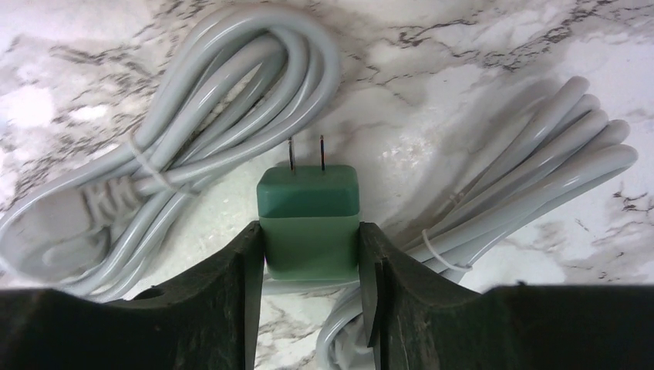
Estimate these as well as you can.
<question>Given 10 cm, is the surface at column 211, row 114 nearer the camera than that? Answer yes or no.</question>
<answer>No.</answer>
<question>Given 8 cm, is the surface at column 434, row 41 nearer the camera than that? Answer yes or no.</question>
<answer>No.</answer>
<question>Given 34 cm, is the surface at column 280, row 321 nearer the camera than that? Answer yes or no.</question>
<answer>Yes.</answer>
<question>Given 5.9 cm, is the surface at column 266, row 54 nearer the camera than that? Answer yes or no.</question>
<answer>No.</answer>
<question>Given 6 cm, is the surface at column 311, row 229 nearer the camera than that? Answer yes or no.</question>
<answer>No.</answer>
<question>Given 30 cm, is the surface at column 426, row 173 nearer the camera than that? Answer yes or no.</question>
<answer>Yes.</answer>
